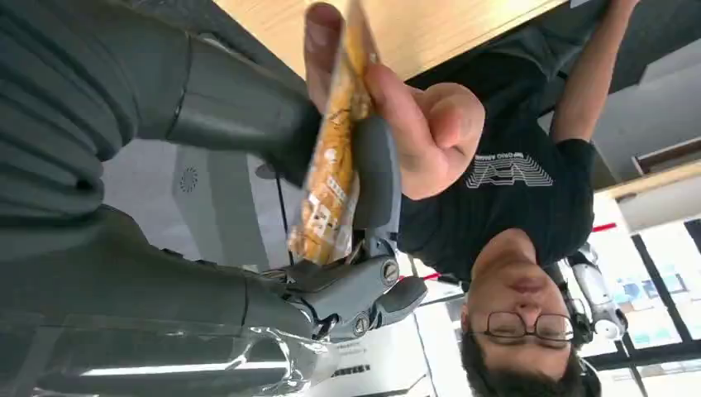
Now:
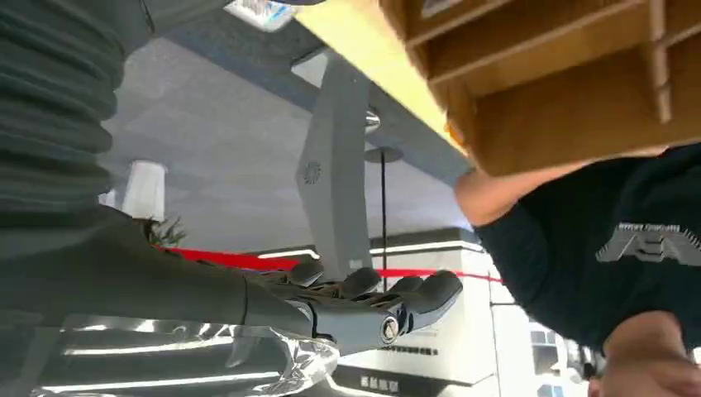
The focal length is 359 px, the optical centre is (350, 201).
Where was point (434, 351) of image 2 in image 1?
[366, 367]
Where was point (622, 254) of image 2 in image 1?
[480, 182]
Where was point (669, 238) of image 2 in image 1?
[516, 164]
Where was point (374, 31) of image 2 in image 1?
out of view
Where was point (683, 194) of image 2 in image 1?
[518, 125]
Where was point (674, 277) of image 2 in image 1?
[526, 195]
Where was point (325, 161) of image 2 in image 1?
[201, 166]
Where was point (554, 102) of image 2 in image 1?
out of view
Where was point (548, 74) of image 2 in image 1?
out of view
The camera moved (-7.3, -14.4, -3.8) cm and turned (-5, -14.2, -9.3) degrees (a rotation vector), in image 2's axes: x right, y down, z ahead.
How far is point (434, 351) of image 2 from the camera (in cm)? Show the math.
In image 1: (366, 367)
Lens distortion: small
With the camera's turn undone = (366, 367) rotated by (5, 14.2, 9.3) degrees = (430, 343)
Parallax in y = 343 - 351 = -8 px, too small to triangulate
Estimated depth ≈ 563.9 cm
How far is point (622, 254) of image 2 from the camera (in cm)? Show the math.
In image 1: (480, 182)
Lens distortion: small
With the camera's turn undone = (480, 182) rotated by (5, 14.2, 9.3) degrees = (598, 178)
Parallax in y = 178 - 254 = -76 px
Pixels from centre = 178 - 201 = -23 px
Depth = (focal length · move down - pixels from centre · move ahead) / parallax = (359 · (-14.4) - (-23) · (-3.8)) / (-76) = (-5169.6 - 87.4) / (-76) = -5257 / (-76) = 69.2 cm
